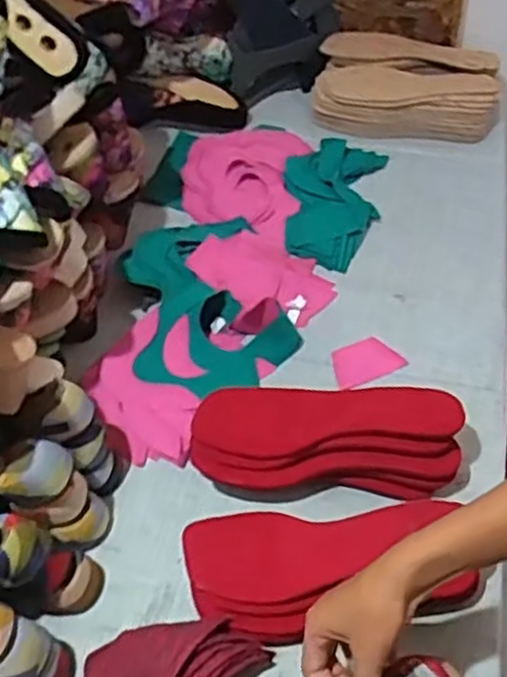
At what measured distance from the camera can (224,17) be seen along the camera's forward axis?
103.6cm

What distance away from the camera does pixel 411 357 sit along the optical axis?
2.583 ft

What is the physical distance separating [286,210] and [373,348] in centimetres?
24.0

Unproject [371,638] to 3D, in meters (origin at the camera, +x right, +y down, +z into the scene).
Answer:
(0.078, 0.196, 0.468)

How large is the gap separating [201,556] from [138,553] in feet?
0.33

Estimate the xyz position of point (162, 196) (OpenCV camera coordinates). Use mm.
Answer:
(-112, -183, 985)

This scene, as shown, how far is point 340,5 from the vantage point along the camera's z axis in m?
1.07

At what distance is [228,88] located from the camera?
107.7 cm

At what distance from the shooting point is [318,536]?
2.020 feet

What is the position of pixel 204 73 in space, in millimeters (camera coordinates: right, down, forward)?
(-62, -366, 1051)

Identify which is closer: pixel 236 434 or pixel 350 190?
pixel 236 434

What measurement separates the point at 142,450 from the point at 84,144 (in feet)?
1.02

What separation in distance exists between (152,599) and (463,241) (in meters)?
0.55

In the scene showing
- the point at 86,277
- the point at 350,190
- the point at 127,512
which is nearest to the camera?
the point at 127,512

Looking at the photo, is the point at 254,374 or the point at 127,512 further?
the point at 254,374

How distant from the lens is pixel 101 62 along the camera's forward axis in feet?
2.74

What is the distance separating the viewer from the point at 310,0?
106.0cm

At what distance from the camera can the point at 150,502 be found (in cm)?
72.6

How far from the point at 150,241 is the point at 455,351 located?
14.78 inches

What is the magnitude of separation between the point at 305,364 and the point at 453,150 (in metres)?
0.41

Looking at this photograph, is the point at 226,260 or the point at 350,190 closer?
the point at 226,260

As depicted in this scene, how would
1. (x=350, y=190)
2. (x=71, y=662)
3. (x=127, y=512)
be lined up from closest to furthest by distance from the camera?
1. (x=71, y=662)
2. (x=127, y=512)
3. (x=350, y=190)

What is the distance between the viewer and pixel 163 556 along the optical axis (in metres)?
0.69
